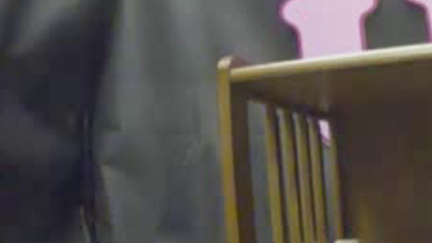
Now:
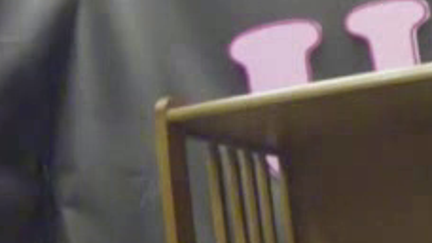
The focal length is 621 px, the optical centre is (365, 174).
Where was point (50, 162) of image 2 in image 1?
[91, 120]
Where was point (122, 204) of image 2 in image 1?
[165, 166]
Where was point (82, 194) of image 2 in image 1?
[123, 153]
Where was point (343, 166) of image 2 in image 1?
[396, 135]
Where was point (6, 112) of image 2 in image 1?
[49, 68]
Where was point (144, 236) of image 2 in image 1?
[187, 200]
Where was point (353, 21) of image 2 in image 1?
out of view
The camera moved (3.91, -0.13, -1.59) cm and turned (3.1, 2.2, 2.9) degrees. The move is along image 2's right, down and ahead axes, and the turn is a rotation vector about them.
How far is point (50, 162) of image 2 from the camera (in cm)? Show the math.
Same point in image 1: (91, 120)
Lens distortion: too large to triangulate
Depth ≈ 89.2 cm
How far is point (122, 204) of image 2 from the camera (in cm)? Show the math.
Same point in image 1: (165, 166)
Lens distortion: too large to triangulate
Depth ≈ 91.7 cm
